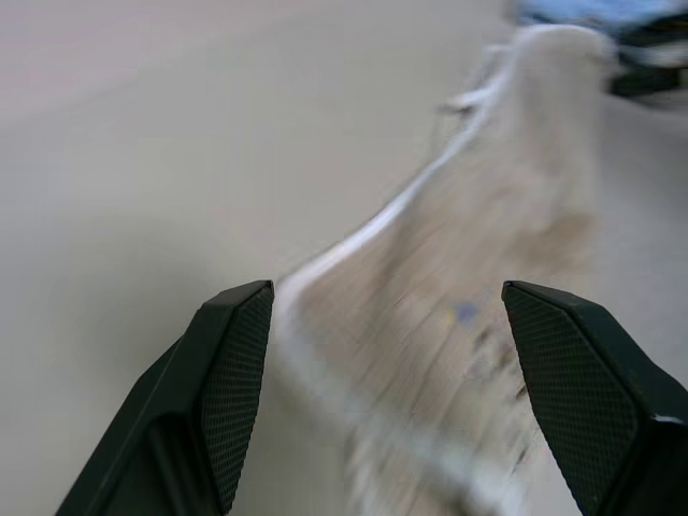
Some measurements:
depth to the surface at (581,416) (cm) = 7.0
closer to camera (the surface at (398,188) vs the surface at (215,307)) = surface at (215,307)
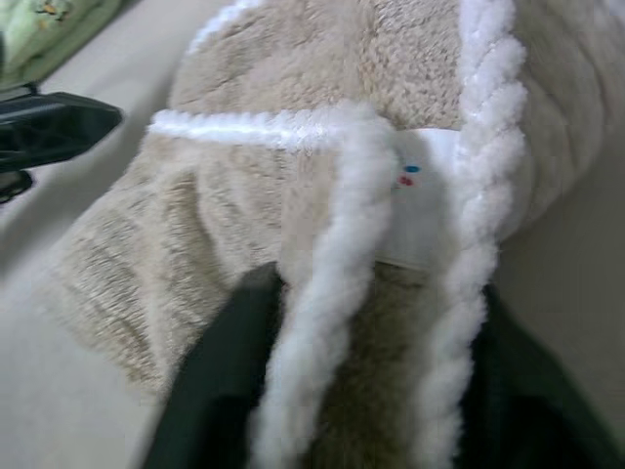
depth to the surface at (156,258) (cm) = 10.1
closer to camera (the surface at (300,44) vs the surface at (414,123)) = surface at (414,123)
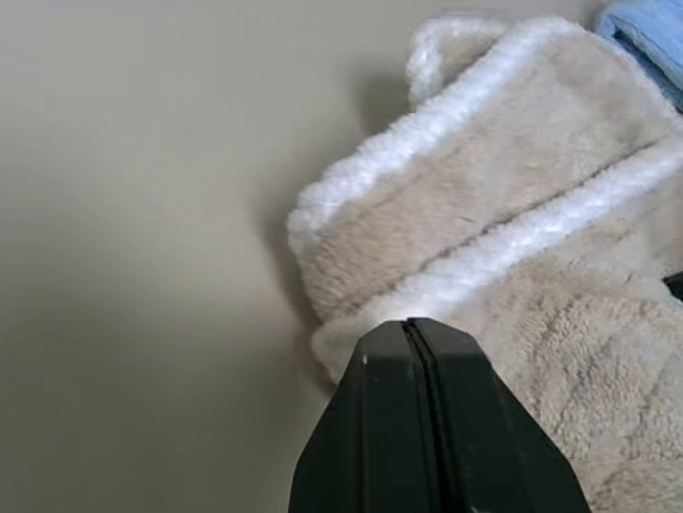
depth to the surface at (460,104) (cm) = 14.6
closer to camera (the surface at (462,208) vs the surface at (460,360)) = surface at (460,360)
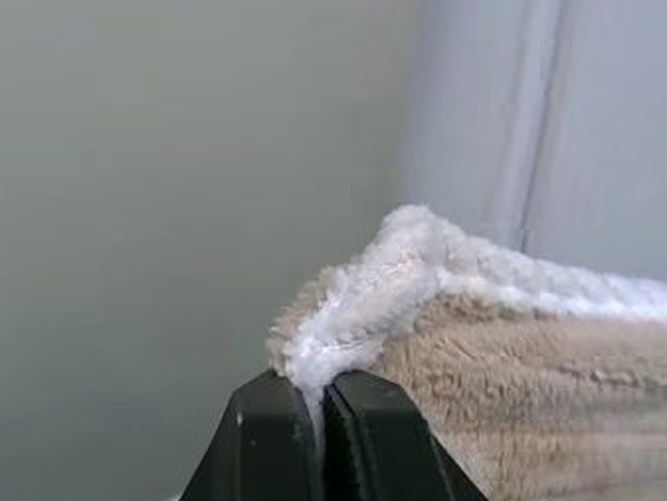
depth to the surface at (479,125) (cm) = 85.1
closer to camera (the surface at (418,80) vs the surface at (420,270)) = surface at (420,270)
